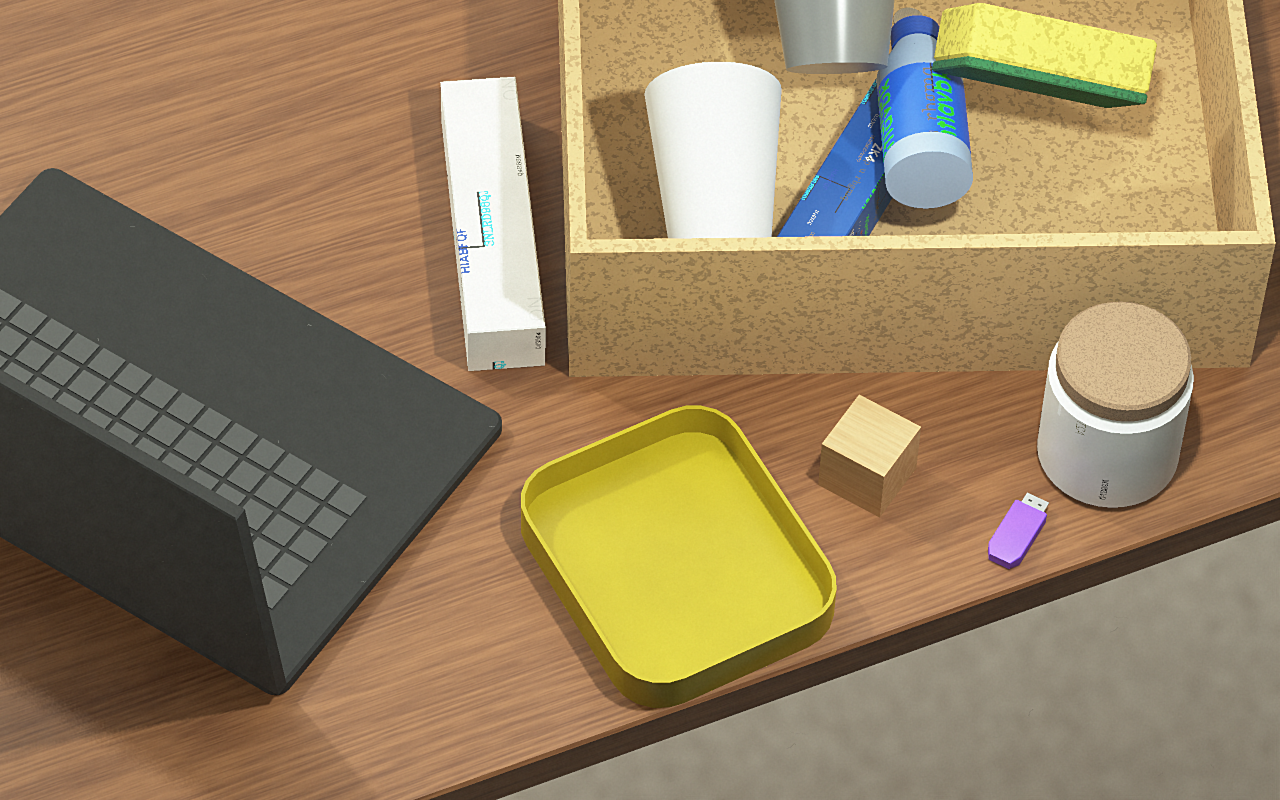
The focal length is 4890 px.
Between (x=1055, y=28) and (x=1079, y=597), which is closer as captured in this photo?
(x=1055, y=28)

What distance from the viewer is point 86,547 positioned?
106.70 inches

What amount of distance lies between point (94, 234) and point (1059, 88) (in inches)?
22.67

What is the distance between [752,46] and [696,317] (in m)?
0.26

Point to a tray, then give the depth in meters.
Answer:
(677,556), 2.783 meters

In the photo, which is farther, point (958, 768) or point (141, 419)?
point (958, 768)

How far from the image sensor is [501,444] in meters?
2.83

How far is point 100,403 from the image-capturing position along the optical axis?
2824 millimetres

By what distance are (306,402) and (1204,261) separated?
52.3 cm

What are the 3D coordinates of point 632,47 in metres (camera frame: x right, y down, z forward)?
(-0.005, -0.216, 3.000)

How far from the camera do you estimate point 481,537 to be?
2791 millimetres

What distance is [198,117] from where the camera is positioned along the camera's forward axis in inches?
116.73

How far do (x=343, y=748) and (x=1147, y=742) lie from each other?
95.6 centimetres

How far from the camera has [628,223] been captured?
2.92m

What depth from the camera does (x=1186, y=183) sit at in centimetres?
294.7

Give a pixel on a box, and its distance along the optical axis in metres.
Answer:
(492, 224), 2.873 metres

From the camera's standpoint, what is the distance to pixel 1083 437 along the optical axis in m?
2.76

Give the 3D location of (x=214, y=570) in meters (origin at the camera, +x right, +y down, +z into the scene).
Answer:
(-0.228, 0.091, 2.618)

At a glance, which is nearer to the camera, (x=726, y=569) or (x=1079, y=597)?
(x=726, y=569)
